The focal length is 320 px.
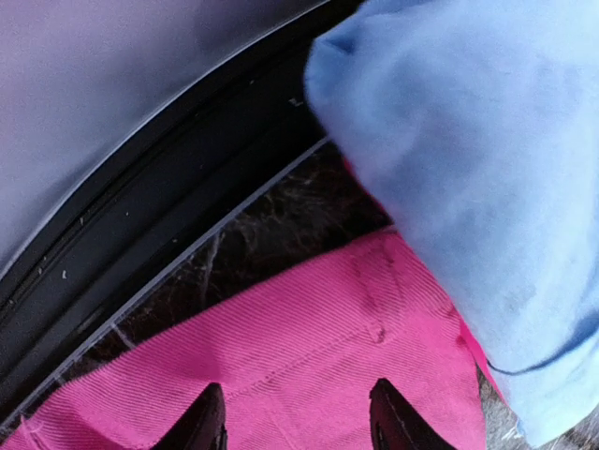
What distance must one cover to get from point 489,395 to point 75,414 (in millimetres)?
236

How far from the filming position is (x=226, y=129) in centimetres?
10.3

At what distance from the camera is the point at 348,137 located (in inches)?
2.37

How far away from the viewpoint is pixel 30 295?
9.3 centimetres

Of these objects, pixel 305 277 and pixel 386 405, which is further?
pixel 305 277

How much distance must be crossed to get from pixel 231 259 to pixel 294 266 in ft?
0.074

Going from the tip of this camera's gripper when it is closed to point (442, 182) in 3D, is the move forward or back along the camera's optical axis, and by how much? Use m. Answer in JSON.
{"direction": "back", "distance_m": 0.030}

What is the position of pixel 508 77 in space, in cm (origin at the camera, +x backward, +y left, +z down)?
(-5.7, -5.1, -3.5)

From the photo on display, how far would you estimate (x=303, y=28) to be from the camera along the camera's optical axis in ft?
0.335

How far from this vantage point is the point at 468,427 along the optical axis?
0.161 metres

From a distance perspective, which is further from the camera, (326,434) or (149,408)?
(326,434)

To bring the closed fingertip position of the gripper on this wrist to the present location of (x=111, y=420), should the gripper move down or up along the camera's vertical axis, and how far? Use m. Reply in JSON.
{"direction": "down", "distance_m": 0.021}

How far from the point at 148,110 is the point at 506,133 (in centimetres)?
10.5

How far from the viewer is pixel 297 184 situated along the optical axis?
111mm

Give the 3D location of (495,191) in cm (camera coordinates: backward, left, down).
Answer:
(-6.5, -4.8, -0.8)

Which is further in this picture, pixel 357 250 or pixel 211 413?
pixel 357 250

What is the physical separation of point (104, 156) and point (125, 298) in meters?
0.050

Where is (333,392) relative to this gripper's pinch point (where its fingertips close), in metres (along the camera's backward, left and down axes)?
(-0.028, -0.015, 0.014)

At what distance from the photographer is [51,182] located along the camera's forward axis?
0.090 m

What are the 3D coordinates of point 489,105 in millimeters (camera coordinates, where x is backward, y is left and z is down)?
(-58, -43, -26)

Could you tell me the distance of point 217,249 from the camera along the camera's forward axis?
108 millimetres

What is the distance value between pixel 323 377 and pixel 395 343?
33 mm

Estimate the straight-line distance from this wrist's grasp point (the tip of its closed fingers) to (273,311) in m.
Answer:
0.029

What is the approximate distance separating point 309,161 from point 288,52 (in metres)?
0.040

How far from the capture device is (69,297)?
0.097 meters
